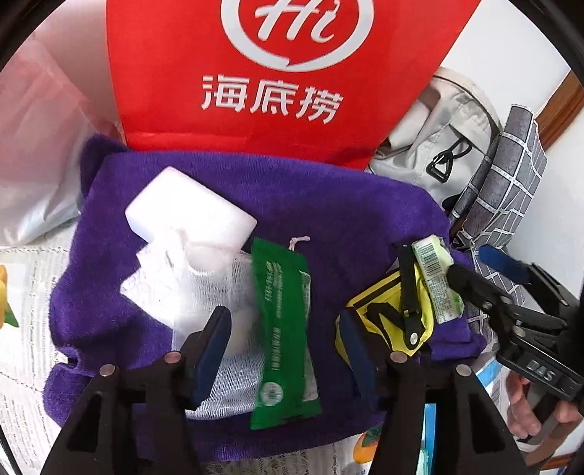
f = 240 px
Q: Tell me if pixel (132, 191) is beyond 9 centimetres from the camera. Reply YES or NO.
A: YES
Q: Is pixel (283, 81) less than 20 centimetres from the camera? Reply YES or NO.
A: YES
Q: quick q: pixel (368, 333) under 6.4 centimetres from the cam? Reply YES or NO.
A: NO
Q: Find the depth of pixel (180, 165).
A: 15.9 centimetres
Q: Give me the range from the camera to pixel (133, 291).
A: 11.3 centimetres
Q: I'd like to know the distance between pixel (180, 165) and pixel (283, 81).
A: 9.7 centimetres
Q: how far between pixel (368, 333) and pixel (133, 291)
A: 12.9 centimetres
Q: How far does pixel (319, 269) sit from pixel (132, 191)?
A: 16.0 centimetres
